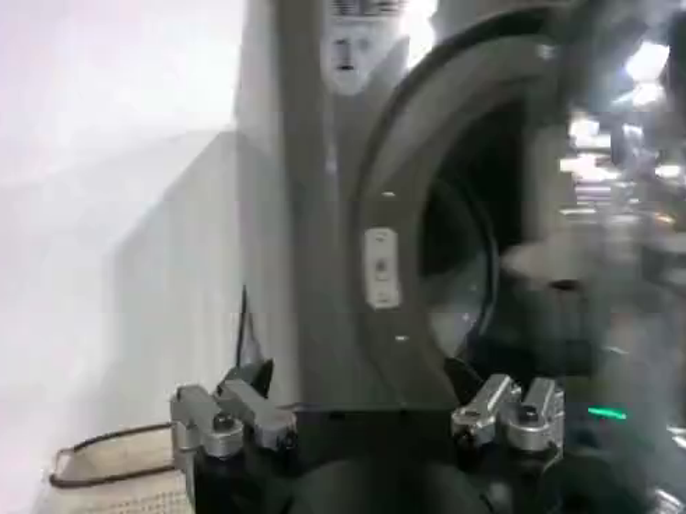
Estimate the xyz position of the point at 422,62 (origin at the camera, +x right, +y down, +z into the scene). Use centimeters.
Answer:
(8.7, -21.3, 50.5)

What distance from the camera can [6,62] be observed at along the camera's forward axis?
1.136m

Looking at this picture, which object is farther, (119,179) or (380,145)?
(119,179)

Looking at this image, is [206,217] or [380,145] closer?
[380,145]

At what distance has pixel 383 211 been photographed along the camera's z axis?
1.613 feet

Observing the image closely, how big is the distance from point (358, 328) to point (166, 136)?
39.19 inches

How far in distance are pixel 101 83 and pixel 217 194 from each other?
40.9 cm

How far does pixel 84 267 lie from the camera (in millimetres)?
1151

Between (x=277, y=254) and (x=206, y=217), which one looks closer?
(x=277, y=254)

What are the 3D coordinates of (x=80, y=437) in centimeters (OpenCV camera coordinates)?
(-63.2, 43.6, 109.7)

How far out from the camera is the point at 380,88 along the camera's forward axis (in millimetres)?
494

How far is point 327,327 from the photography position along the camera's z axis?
0.479 metres

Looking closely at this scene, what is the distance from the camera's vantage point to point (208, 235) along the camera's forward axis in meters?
1.263

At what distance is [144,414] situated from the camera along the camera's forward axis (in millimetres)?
1161

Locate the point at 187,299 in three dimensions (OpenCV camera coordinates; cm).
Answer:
(-41.4, 11.4, 123.2)

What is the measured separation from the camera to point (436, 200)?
52.2cm

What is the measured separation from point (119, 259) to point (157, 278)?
0.104 metres

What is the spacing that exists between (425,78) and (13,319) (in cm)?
109.5

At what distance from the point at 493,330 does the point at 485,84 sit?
29.2 centimetres

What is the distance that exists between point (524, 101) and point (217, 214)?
91.5 cm

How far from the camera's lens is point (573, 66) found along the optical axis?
548 mm
